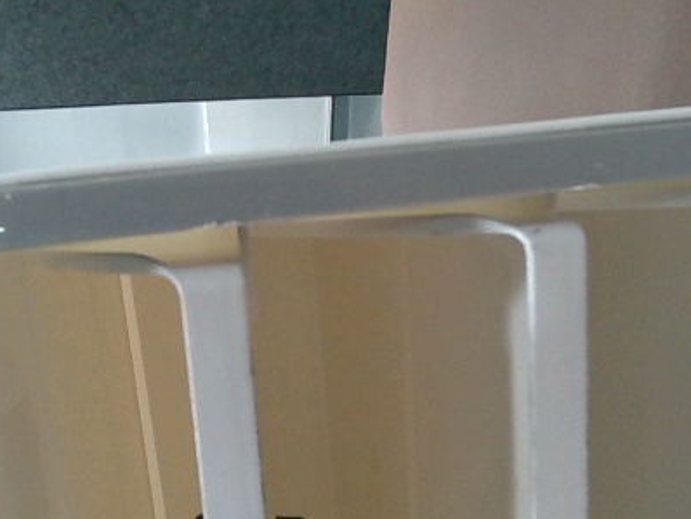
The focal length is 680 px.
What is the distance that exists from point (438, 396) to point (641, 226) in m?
0.069

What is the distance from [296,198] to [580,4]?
23.0 centimetres

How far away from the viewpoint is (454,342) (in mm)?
173

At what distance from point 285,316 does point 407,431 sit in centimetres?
7.4

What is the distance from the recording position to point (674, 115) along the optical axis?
0.430ft

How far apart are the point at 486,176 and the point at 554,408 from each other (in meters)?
0.051

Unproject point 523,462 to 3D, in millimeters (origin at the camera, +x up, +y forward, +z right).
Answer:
(-43, 142, 38)

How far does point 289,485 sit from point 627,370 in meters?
0.135

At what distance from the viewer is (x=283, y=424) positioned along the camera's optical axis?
275 millimetres

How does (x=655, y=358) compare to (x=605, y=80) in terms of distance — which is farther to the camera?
(x=605, y=80)

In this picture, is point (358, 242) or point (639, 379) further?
point (358, 242)

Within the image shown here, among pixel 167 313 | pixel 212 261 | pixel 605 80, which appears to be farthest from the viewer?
pixel 605 80

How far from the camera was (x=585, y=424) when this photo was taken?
5.47 inches

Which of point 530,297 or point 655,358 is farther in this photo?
point 655,358

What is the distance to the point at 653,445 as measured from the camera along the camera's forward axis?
0.672 feet

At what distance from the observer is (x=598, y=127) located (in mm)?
127

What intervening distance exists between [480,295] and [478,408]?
29mm

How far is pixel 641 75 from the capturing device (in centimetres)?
26.0

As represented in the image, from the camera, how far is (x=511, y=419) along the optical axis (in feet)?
0.484

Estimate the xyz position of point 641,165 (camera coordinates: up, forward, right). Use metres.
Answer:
(0.017, 0.130, 0.054)

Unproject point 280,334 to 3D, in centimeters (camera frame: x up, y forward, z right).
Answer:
(-3.1, 27.2, -2.7)

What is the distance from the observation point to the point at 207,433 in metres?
0.124

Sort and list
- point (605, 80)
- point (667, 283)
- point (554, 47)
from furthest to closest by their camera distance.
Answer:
1. point (554, 47)
2. point (605, 80)
3. point (667, 283)
